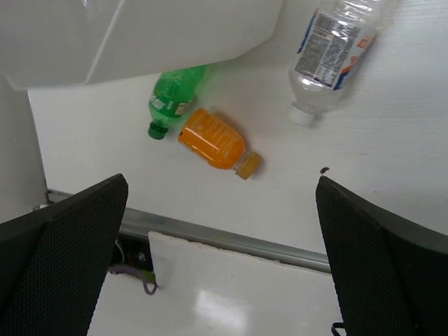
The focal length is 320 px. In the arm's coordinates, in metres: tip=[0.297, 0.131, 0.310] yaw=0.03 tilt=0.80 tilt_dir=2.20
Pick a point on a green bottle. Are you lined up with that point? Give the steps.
Green bottle: at (171, 96)
Going straight down, the gripper lands at: (351, 107)
Offset right in the image ≈ -0.247 m
Offset up in the image ≈ 0.006 m
Image right, in the arm's axes = (cos(yaw), sin(yaw)) = (cos(0.03), sin(0.03)) = (1.000, 0.030)
Image up, in the arm's axes = (-sin(yaw), cos(yaw)) = (-0.030, 1.000)
Move = offset right × image right + offset up × image up = -0.247 × (1.000, 0.030) + 0.006 × (-0.030, 1.000) = (-0.247, -0.001) m
Goal = tip + move = (0.297, 0.131) + (-0.247, -0.001) = (0.050, 0.130) m
Distance to move = √((-0.247)² + (-0.001)²) = 0.247 m
Lined up (within 0.02 m)? 0.247 ≥ 0.02, so no
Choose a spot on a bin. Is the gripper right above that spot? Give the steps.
Bin: at (176, 2)
Going straight down, the gripper lands at: (351, 107)
Offset right in the image ≈ -0.078 m
Offset up in the image ≈ 0.093 m
Image right, in the arm's axes = (cos(yaw), sin(yaw)) = (cos(0.03), sin(0.03)) = (1.000, 0.030)
Image up, in the arm's axes = (-sin(yaw), cos(yaw)) = (-0.030, 1.000)
Move = offset right × image right + offset up × image up = -0.078 × (1.000, 0.030) + 0.093 × (-0.030, 1.000) = (-0.081, 0.091) m
Goal = tip + move = (0.297, 0.131) + (-0.081, 0.091) = (0.216, 0.222) m
Distance to move = √((-0.081)² + 0.091²) = 0.122 m
Lined up (within 0.02 m)? 0.122 ≥ 0.02, so no
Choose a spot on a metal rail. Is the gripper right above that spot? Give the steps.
Metal rail: at (242, 242)
Going straight down, the gripper lands at: (351, 107)
Offset right in the image ≈ -0.155 m
Offset up in the image ≈ -0.238 m
Image right, in the arm's axes = (cos(yaw), sin(yaw)) = (cos(0.03), sin(0.03)) = (1.000, 0.030)
Image up, in the arm's axes = (-sin(yaw), cos(yaw)) = (-0.030, 1.000)
Move = offset right × image right + offset up × image up = -0.155 × (1.000, 0.030) + (-0.238) × (-0.030, 1.000) = (-0.148, -0.243) m
Goal = tip + move = (0.297, 0.131) + (-0.148, -0.243) = (0.149, -0.112) m
Distance to move = √((-0.148)² + (-0.243)²) = 0.285 m
Lined up (within 0.02 m)? 0.285 ≥ 0.02, so no
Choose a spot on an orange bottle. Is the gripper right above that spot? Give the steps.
Orange bottle: at (213, 141)
Going straight down, the gripper lands at: (351, 107)
Offset right in the image ≈ -0.169 m
Offset up in the image ≈ -0.052 m
Image right, in the arm's axes = (cos(yaw), sin(yaw)) = (cos(0.03), sin(0.03)) = (1.000, 0.030)
Image up, in the arm's axes = (-sin(yaw), cos(yaw)) = (-0.030, 1.000)
Move = offset right × image right + offset up × image up = -0.169 × (1.000, 0.030) + (-0.052) × (-0.030, 1.000) = (-0.167, -0.057) m
Goal = tip + move = (0.297, 0.131) + (-0.167, -0.057) = (0.130, 0.074) m
Distance to move = √((-0.167)² + (-0.057)²) = 0.176 m
Lined up (within 0.02 m)? 0.176 ≥ 0.02, so no
